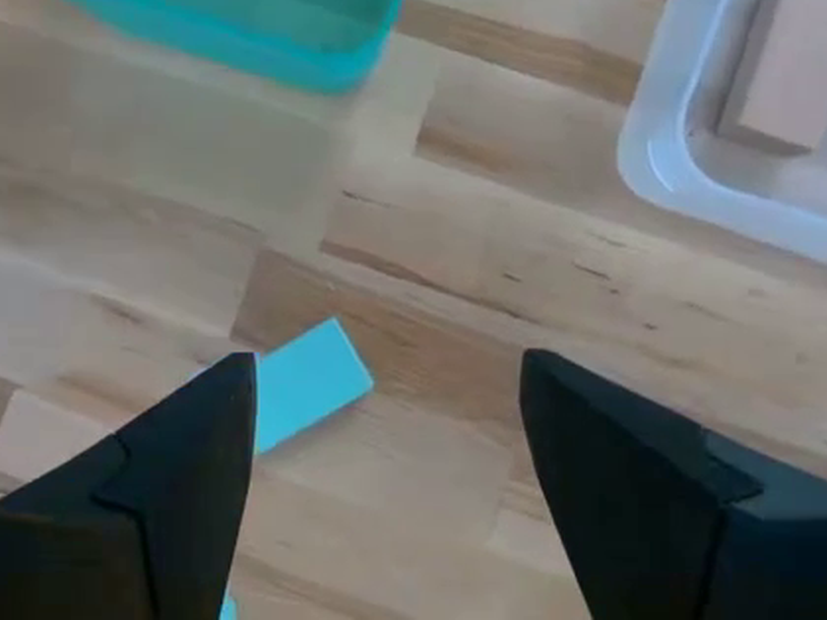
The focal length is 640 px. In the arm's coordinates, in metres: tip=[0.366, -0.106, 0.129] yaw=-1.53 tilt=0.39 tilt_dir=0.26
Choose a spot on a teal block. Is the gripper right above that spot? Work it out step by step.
Teal block: at (292, 386)
Spot straight below the gripper: (396, 322)
Error right in the picture ≈ -0.039 m
Error up in the picture ≈ -0.023 m
Picture right, in the arm's axes = (cos(yaw), sin(yaw)) = (cos(-1.53), sin(-1.53)) = (0.041, -0.999)
Picture up, in the arm's axes = (-sin(yaw), cos(yaw)) = (0.999, 0.041)
Move = error right × picture right + error up × picture up = -0.039 × (0.041, -0.999) + (-0.023) × (0.999, 0.041) = (-0.025, 0.038) m
Goal = tip + move = (0.366, -0.106) + (-0.025, 0.038) = (0.341, -0.068) m
Length of the move = √((-0.025)² + 0.038²) = 0.045 m
Lined up (within 0.02 m)? 0.045 ≥ 0.02, so no
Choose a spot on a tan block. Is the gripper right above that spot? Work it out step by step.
Tan block: at (796, 48)
Spot straight below the gripper: (396, 322)
Error right in the picture ≈ 0.144 m
Error up in the picture ≈ 0.100 m
Picture right, in the arm's axes = (cos(yaw), sin(yaw)) = (cos(-1.53), sin(-1.53)) = (0.041, -0.999)
Picture up, in the arm's axes = (-sin(yaw), cos(yaw)) = (0.999, 0.041)
Move = error right × picture right + error up × picture up = 0.144 × (0.041, -0.999) + 0.100 × (0.999, 0.041) = (0.106, -0.140) m
Goal = tip + move = (0.366, -0.106) + (0.106, -0.140) = (0.472, -0.246) m
Length of the move = √(0.106² + (-0.140)²) = 0.176 m
Lined up (within 0.02 m)? 0.176 ≥ 0.02, so no
